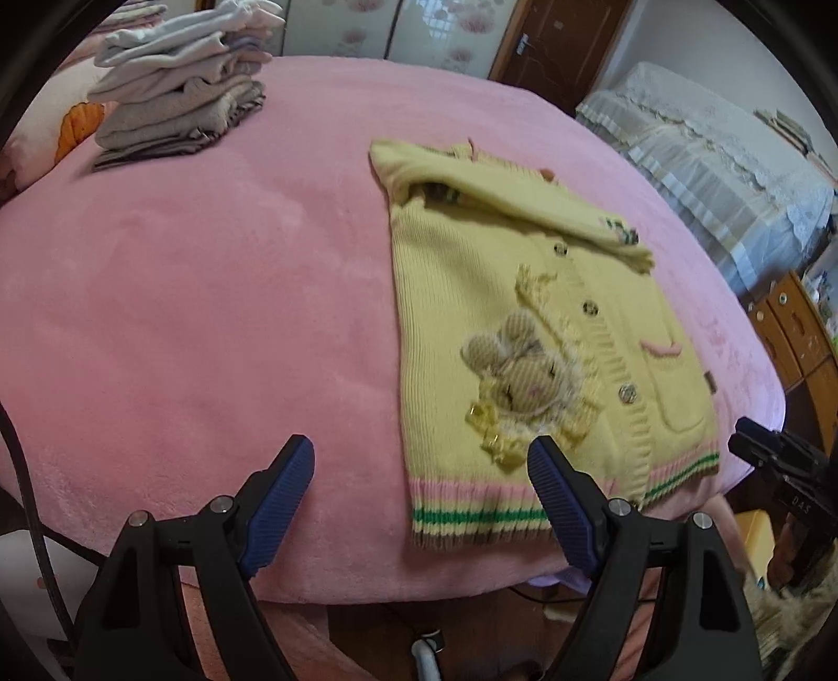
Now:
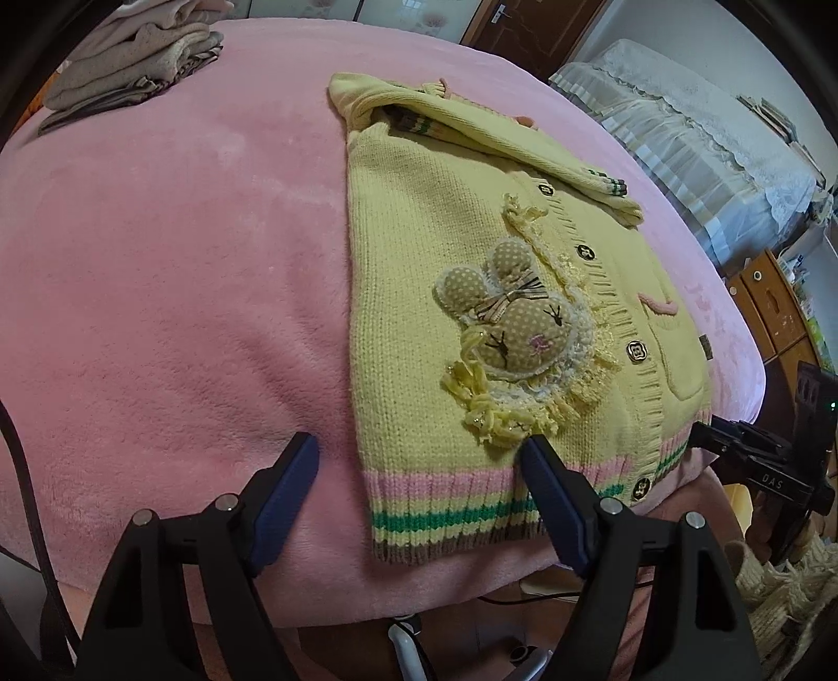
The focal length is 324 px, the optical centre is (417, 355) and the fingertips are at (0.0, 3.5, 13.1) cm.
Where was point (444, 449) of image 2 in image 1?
[467, 463]
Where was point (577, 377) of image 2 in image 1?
[568, 416]
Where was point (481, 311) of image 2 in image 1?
[495, 368]
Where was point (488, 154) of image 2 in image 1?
[510, 217]
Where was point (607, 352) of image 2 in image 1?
[594, 396]
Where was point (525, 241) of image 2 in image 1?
[531, 310]
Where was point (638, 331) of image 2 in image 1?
[632, 376]
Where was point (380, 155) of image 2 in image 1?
[418, 232]
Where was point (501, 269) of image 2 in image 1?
[511, 335]
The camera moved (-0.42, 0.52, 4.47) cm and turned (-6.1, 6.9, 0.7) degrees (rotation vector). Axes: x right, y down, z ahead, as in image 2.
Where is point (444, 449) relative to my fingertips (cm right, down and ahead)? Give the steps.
Same point in image 1: (467, 463)
Lens distortion: too large to triangulate
Depth ≈ 9.6 cm
Right of the camera = (x - centre x) * depth / focal length = (444 - 417) * 9.6 / 324 = 0.8 cm
Down from the camera = (y - centre y) * depth / focal length = (449 - 355) * 9.6 / 324 = 2.8 cm
From the fingertips = (right, down, depth) - fingertips = (0.8, 2.8, 9.6) - (0.0, 3.5, 13.1) = (0.8, -0.7, -3.5) cm
Is that point where the fingertips would close? maybe
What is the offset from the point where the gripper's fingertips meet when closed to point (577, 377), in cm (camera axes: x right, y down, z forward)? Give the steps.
Same point in image 1: (568, 416)
Lens distortion: small
Corrected for the turn = (568, 416) rotated by (6.1, -6.9, -0.7) degrees = (522, 377)
Parallax in x = 522 - 577 = -55 px
Pixels from centre = 522 - 417 = 105 px
Depth = (focal length * move right - pixels from centre * move ahead) / parallax = (324 * (-0.42) - 105 * 4.47) / (-55) = (-136.08 - 469.35) / (-55) = -605.43 / (-55) = 11.0 cm
Right of the camera ≈ 6.0 cm
Down from the camera ≈ 0.8 cm
From the fingertips = (right, down, depth) - fingertips = (6.0, 0.8, 11.0) - (0.0, 3.5, 13.1) = (6.0, -2.7, -2.1) cm
Is that point where the fingertips would close? no
